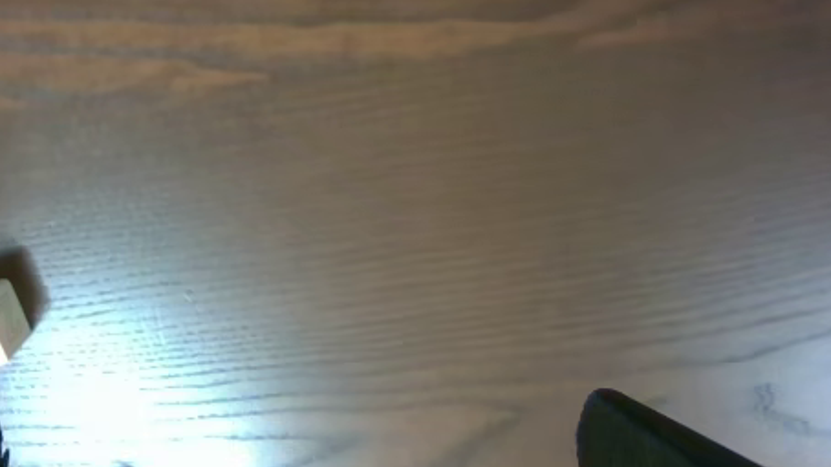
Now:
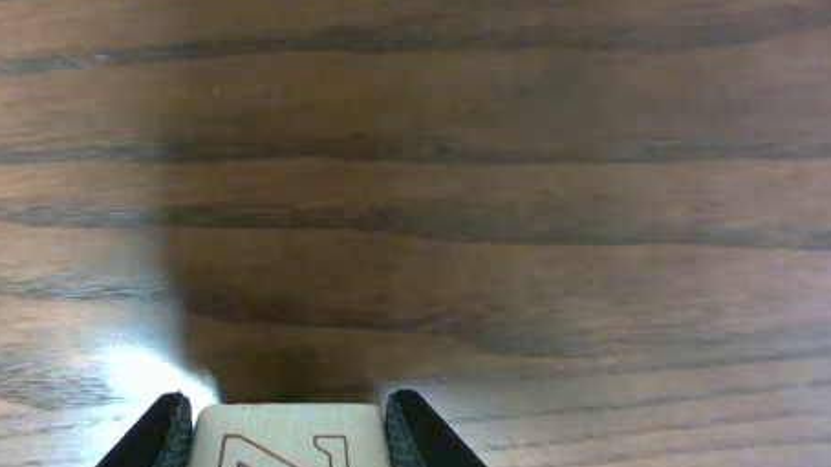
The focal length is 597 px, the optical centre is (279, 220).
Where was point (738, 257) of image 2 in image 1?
[101, 60]
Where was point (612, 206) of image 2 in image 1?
[50, 38]
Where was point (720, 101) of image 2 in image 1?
out of view
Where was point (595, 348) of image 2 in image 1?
[51, 98]
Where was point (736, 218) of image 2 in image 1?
[98, 44]
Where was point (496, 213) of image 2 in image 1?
[5, 39]
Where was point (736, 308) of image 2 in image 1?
[104, 81]
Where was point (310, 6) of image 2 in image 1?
out of view
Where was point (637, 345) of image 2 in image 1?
[68, 96]
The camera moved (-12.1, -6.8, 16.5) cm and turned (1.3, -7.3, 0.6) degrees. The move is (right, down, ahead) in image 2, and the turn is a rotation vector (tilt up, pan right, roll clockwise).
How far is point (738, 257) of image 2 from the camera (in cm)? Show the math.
Match in image 1: (101, 60)
Lens distortion: small
Corrected for the turn = (101, 60) rotated by (-1.3, 7.3, -0.6) degrees = (180, 80)
Shift in x = 180 - 738 = -558 px
Pixels from centre = 180 - 279 = -99 px
Depth = (focal length · move right - pixels from centre · move ahead) / shift = (597 · (-12.1) - (-99) · 16.5) / (-558) = (-7223.7 - (-1633.5)) / (-558) = -5590.2 / (-558) = 10.0 cm
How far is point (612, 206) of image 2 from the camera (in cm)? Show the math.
Match in image 1: (50, 38)
Lens distortion: small
Corrected for the turn = (50, 38) rotated by (-1.3, 7.3, -0.6) degrees = (133, 61)
Shift in x = 133 - 612 = -479 px
Pixels from centre = 133 - 279 = -146 px
Depth = (focal length · move right - pixels from centre · move ahead) / shift = (597 · (-12.1) - (-146) · 16.5) / (-479) = (-7223.7 - (-2409)) / (-479) = -4814.7 / (-479) = 10.1 cm
